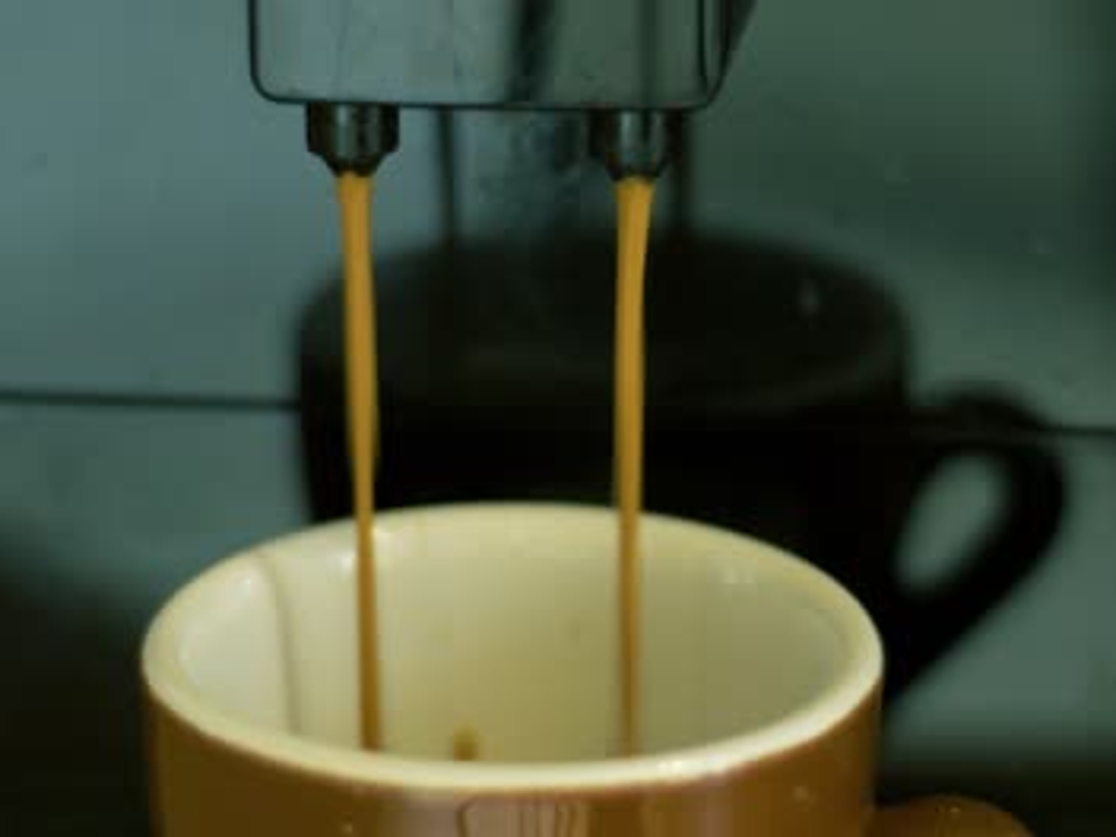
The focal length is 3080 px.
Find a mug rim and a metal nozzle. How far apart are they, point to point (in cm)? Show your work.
Mug rim: at (521, 775), depth ≈ 28.8 cm
Metal nozzle: at (353, 134), depth ≈ 30.9 cm
Difference across the image ≈ 6.4 cm
Depth difference = 30.9 − 28.8 = 2.1 cm
Total distance = √(difference across the image² + depth difference²) = √(6.4² + 2.1²) = 6.7 cm
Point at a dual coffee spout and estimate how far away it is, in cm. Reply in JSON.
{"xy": [382, 137], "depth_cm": 31.1}
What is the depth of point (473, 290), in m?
0.371
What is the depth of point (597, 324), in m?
0.372
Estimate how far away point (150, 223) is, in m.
0.374
